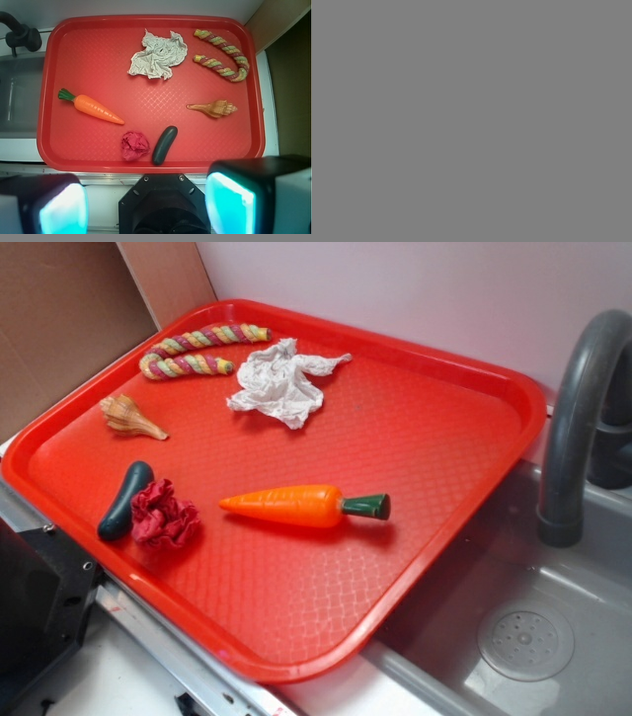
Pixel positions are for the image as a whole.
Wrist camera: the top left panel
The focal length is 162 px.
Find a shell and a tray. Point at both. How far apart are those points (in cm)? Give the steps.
Shell: at (215, 108), depth ≈ 27.3 cm
Tray: at (68, 48), depth ≈ 30.8 cm
Offset across the image ≈ 29.9 cm
Depth offset = 30.8 - 27.3 = 3.5 cm
Total distance = √(offset across the image² + depth offset²) = √(29.9² + 3.5²) = 30.1 cm
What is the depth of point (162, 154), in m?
0.270
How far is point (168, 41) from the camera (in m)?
0.308
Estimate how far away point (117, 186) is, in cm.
28.2
